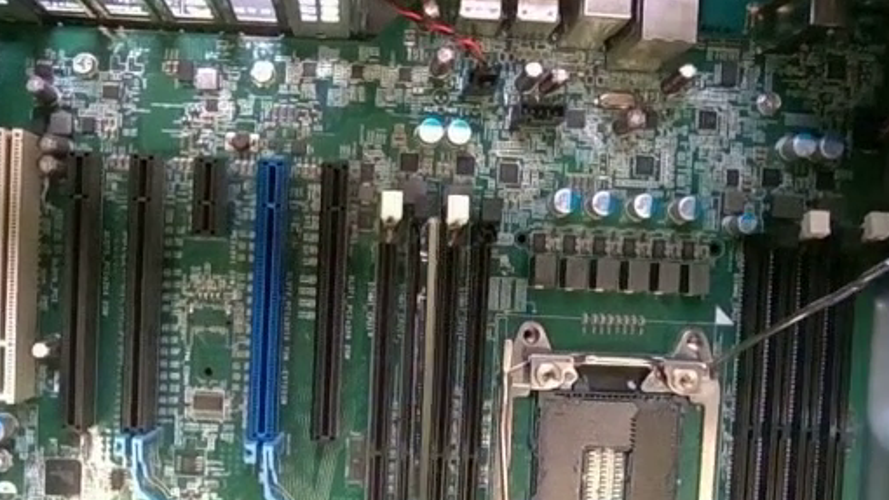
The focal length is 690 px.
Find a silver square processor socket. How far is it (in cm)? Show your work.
Position in the image: (605, 472)
Opposite edges: (532, 456), (715, 464)
Apparent size = sqrt((715 - 532)**2 + (464 - 456)**2) = 183 px
Physical size ~ 6.4 cm
Depth = focal length * physical size / apparent size = 690 * 6.4 / 183 = 24.1 cm
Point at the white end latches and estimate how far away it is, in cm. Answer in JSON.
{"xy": [457, 208], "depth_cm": 21.0}
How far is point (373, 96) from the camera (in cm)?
22.7
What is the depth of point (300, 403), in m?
0.230
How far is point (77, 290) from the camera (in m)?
0.217
